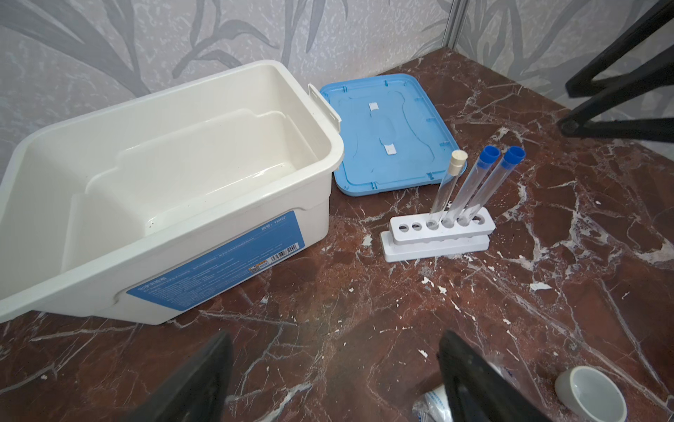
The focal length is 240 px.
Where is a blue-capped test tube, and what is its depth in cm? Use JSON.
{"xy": [516, 154], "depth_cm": 23.7}
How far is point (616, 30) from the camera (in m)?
0.467
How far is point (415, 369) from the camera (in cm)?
28.3
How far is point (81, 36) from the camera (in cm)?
35.4
